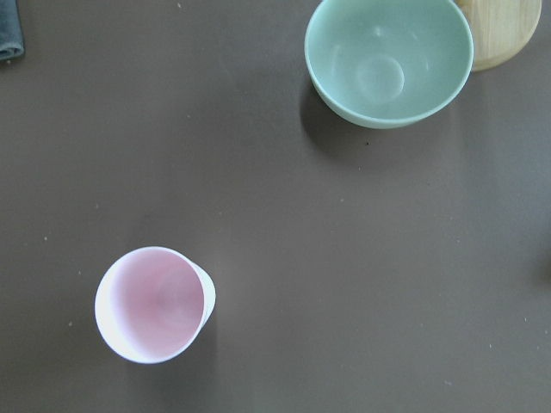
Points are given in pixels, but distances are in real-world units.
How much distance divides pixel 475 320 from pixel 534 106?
0.666 feet

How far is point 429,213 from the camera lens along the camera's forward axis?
0.35 metres

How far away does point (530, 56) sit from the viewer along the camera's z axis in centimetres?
37.4

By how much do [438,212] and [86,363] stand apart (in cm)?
33.3

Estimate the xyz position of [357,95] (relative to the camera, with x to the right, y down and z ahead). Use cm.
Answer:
(7.4, -10.0, 36.4)

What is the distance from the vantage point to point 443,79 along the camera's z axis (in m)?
0.33

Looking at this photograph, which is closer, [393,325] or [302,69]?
[393,325]

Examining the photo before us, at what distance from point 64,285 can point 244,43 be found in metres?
0.28

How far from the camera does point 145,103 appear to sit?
383 millimetres

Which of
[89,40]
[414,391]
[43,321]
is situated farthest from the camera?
[89,40]

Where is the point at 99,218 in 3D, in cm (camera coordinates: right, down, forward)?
(-16.2, 1.2, 36.5)

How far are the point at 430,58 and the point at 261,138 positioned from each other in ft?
0.54

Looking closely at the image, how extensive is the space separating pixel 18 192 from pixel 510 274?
1.472 ft

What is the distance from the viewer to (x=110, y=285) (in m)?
0.28

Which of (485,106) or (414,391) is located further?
(485,106)

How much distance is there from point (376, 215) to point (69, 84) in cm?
32.1

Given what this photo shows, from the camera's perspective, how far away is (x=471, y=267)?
34.2 cm

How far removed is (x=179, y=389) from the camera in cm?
33.5

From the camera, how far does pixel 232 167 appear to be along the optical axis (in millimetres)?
368

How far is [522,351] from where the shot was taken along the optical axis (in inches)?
12.90

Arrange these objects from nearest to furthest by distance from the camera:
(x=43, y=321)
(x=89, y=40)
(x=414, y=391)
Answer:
(x=414, y=391), (x=43, y=321), (x=89, y=40)

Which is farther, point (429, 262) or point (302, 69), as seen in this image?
point (302, 69)

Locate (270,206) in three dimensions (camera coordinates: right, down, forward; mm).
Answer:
(-5, 2, 359)
